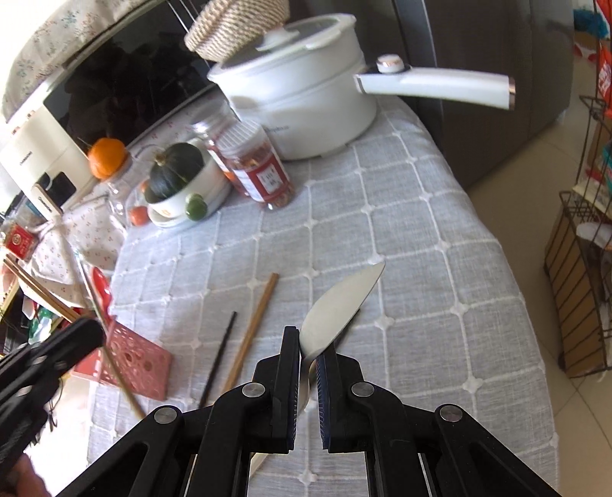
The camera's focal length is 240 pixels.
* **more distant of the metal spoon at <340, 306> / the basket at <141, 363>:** the basket
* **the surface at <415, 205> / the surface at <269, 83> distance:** 23.5 centimeters
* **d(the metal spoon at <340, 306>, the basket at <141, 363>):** 26.5 centimeters
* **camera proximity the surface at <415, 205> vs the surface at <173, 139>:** the surface at <415, 205>
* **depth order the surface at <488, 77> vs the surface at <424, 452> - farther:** the surface at <488, 77>
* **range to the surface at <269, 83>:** 29.0 centimeters
